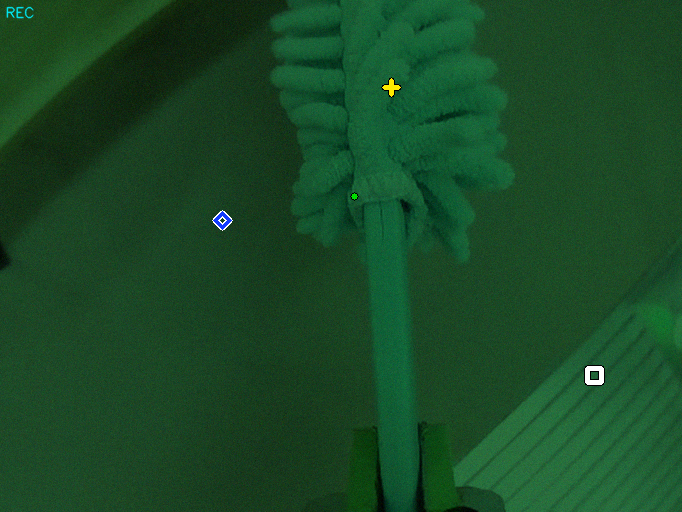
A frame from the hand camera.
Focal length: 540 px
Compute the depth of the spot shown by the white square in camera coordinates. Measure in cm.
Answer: Around 63.1 cm.
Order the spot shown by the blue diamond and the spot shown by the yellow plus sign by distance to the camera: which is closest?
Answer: The spot shown by the yellow plus sign.
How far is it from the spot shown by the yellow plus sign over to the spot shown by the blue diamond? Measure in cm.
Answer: Around 34.3 cm.
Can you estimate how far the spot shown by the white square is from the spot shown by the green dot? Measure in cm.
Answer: Around 62.3 cm.
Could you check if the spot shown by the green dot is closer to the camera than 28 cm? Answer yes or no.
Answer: Yes.
